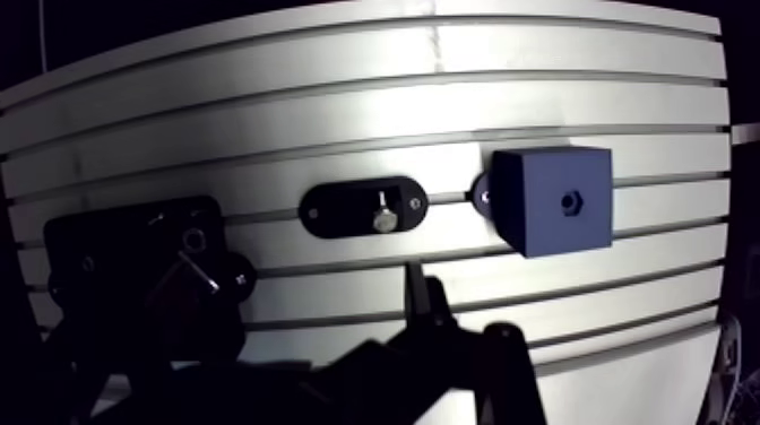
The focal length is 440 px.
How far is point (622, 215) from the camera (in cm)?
36.1
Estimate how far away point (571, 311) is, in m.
0.381
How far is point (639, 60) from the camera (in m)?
0.331
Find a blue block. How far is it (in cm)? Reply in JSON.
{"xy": [550, 182], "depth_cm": 28.4}
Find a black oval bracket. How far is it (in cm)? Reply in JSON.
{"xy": [330, 211], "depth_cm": 34.4}
